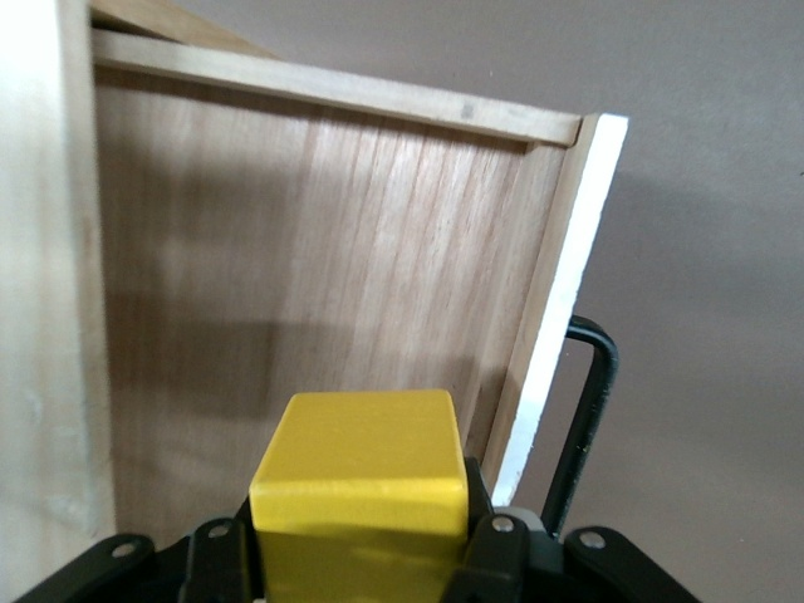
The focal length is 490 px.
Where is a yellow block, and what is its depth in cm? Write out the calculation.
Location: (358, 493)
Edges: (250, 496), (467, 496)
Size in pixels = 467 - 250 = 217 px
True size ≈ 5.0 cm
Depth = focal length · true size / size in pixels = 490 · 5.0 / 217 = 11.3 cm
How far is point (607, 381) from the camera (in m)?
0.19
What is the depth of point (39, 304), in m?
0.15
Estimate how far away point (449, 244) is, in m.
0.20
